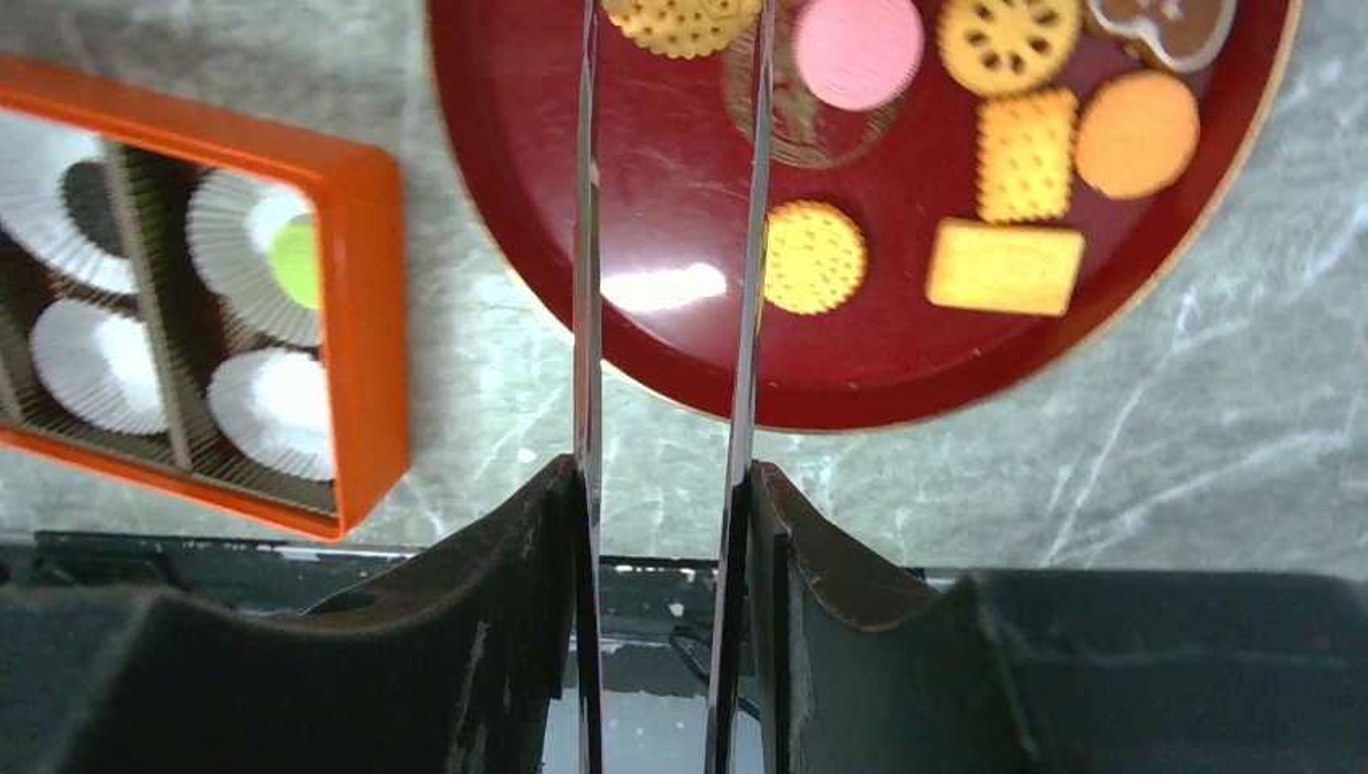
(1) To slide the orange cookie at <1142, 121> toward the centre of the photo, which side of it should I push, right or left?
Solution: right
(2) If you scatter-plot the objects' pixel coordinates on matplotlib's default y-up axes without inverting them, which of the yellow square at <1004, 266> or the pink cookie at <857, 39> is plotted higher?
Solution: the yellow square
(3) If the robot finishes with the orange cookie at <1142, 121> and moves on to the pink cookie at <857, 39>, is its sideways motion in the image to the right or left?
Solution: left
